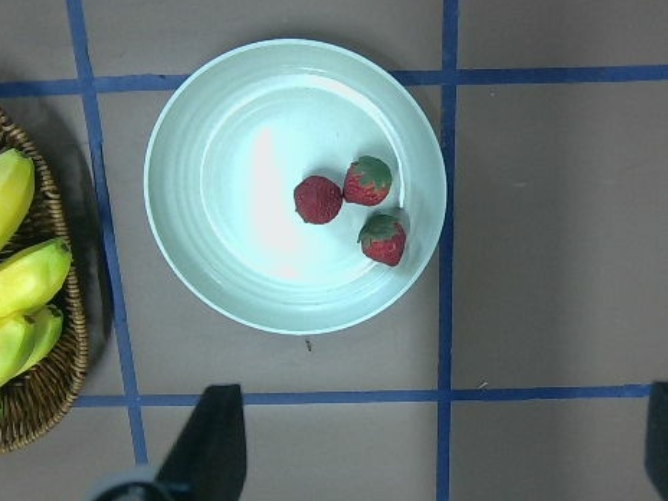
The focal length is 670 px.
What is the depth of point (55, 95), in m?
0.44
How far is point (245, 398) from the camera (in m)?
0.51
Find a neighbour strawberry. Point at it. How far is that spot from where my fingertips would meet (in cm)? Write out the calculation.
Where the fingertips would meet: pixel (444, 397), depth: about 15.9 cm
Neighbour strawberry: pixel (318, 199), depth: about 43.2 cm
Ahead = object depth - fingertip depth = 43.2 - 15.9 = 27.3 cm
Right of the fingertips: about -6.1 cm
Down from the fingertips: about -6.1 cm
Straight-line distance = sqrt(ahead^2 + right^2 + down^2) = sqrt(27.3^2 + (-6.1)^2 + (-6.1)^2) = 28.6 cm
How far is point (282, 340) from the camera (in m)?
0.50
